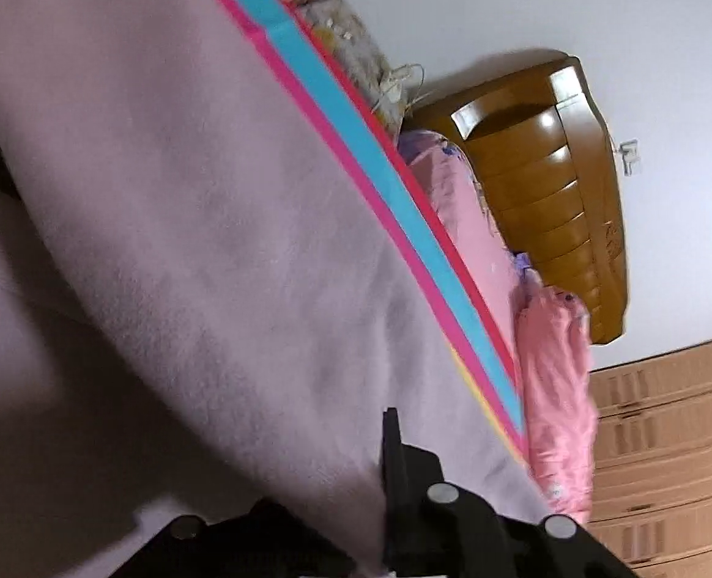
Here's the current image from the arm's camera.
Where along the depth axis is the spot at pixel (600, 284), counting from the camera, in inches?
about 68.4 in
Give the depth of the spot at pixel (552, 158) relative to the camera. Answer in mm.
about 1271 mm
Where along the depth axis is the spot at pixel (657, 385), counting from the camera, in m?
about 2.217 m
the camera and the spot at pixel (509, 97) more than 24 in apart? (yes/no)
yes
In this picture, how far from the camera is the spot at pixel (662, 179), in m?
about 1.305 m
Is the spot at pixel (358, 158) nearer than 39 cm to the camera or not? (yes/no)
yes
